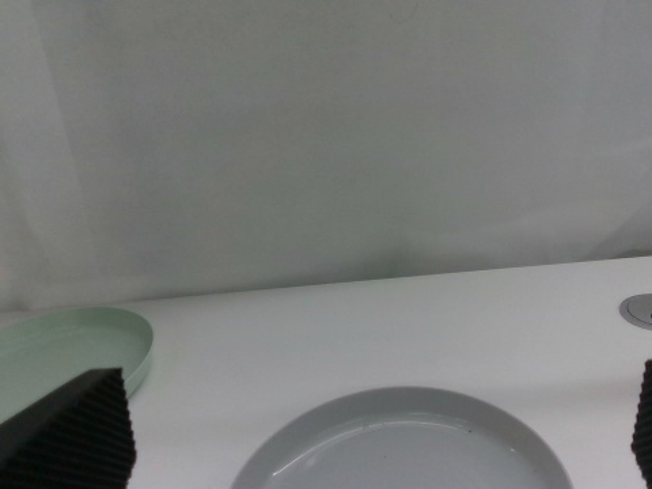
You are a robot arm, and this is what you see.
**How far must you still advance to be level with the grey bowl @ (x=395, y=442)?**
It's 8.5 in.

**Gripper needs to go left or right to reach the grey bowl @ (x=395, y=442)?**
I'm going with right.

